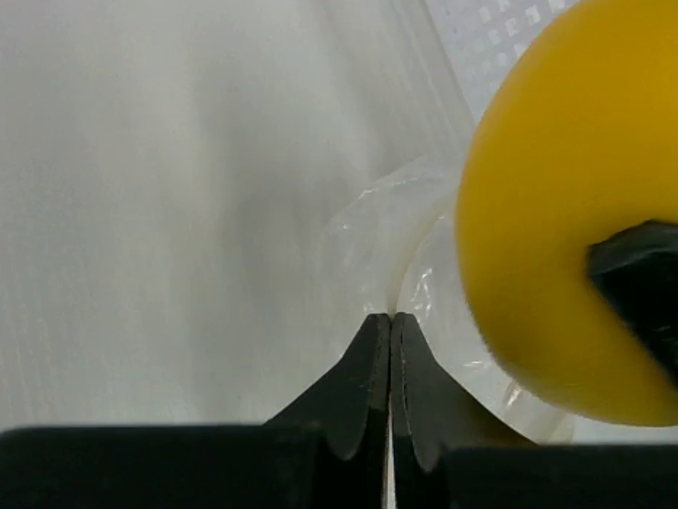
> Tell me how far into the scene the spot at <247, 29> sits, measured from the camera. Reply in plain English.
About 9.3 inches from the camera.
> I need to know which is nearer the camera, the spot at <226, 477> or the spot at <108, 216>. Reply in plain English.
Pretty sure it's the spot at <226, 477>.
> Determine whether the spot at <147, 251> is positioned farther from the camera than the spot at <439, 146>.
no
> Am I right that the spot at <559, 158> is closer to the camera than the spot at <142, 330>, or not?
yes
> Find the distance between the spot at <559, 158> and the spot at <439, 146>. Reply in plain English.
My estimate is 8.2 inches.
